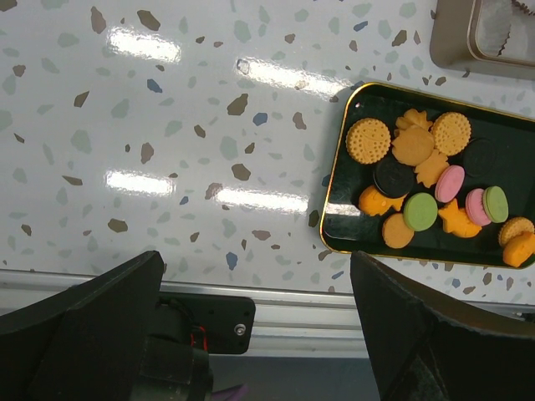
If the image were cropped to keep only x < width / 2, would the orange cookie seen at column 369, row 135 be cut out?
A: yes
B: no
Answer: A
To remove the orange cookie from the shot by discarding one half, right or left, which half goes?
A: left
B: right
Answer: B
